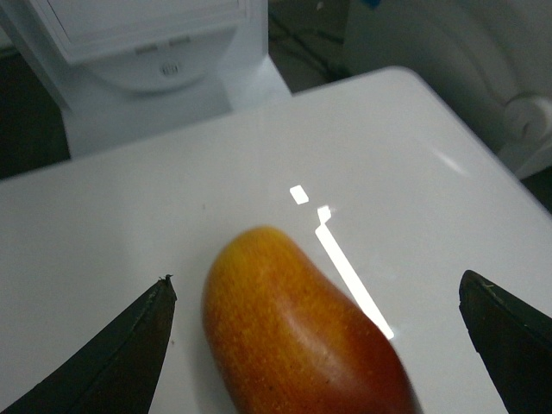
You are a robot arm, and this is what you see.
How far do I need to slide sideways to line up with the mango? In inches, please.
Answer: left 0.2in
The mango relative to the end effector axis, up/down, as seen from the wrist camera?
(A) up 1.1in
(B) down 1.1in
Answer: B
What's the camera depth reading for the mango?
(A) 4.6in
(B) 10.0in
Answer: A
